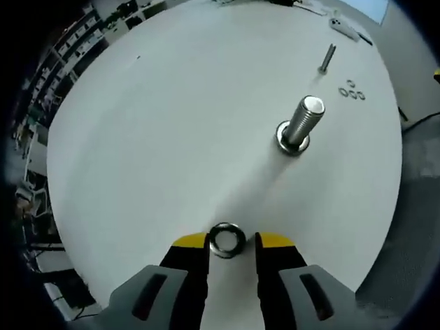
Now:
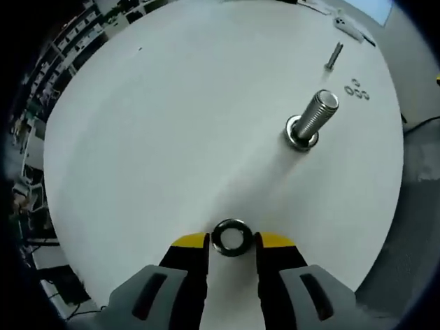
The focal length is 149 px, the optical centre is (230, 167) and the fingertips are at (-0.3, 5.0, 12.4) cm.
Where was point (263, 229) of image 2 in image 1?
[262, 230]
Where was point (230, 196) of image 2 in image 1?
[226, 201]
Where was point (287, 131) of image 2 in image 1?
[278, 137]
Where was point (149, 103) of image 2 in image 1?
[149, 110]
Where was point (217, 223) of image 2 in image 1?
[213, 225]
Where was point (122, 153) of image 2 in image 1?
[124, 158]
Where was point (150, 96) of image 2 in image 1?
[149, 103]
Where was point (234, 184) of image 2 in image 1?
[231, 188]
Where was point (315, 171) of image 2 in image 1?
[310, 173]
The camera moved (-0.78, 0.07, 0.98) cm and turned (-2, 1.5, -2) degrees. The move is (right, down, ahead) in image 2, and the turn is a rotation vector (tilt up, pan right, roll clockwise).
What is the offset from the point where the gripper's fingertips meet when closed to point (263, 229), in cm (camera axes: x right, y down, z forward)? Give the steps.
In image 1: (262, 230)
Lens distortion: small
With the camera's turn undone = (262, 230) rotated by (2, -1.5, 2) degrees = (255, 225)
Disparity in x = 255 − 263 = -8 px, too small to triangulate
Estimated depth ≈ 12.6 cm
Right of the camera ≈ 3.0 cm
Down from the camera ≈ 5.7 cm
Offset = (right, down, depth) − fingertips = (3.0, 5.7, 12.6) − (-0.3, 5.0, 12.4) = (3.3, 0.7, 0.2) cm
If I closed now, would that point be between the fingertips? maybe
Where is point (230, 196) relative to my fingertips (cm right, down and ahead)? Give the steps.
In image 1: (226, 201)
Lens distortion: small
With the camera's turn undone = (226, 201) rotated by (2, -1.5, 2) degrees = (221, 195)
Disparity in x = 221 − 230 = -9 px, too small to triangulate
Estimated depth ≈ 13.4 cm
Right of the camera = (x − centre x) × depth ÷ focal length = (230 − 230) × 13.4 ÷ 149 = 0.0 cm
Down from the camera = (y − centre y) × depth ÷ focal length = (196 − 167) × 13.4 ÷ 149 = 2.6 cm
Offset = (right, down, depth) − fingertips = (0.0, 2.6, 13.4) − (-0.3, 5.0, 12.4) = (0.3, -2.4, 1.0) cm
If I closed now, would that point be between the fingertips? no
